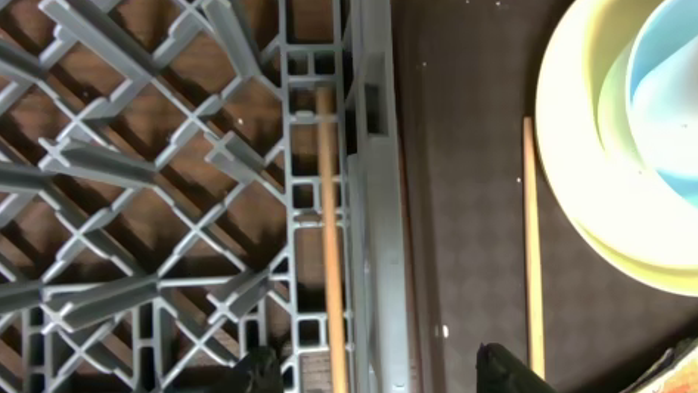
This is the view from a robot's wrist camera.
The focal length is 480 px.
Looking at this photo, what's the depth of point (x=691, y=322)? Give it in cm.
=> 25.5
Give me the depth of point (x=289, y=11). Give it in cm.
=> 24.9
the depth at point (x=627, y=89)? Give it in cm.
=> 21.1
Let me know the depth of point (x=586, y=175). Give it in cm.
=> 25.0
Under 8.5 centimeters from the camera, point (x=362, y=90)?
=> No
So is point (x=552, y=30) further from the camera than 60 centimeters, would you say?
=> No
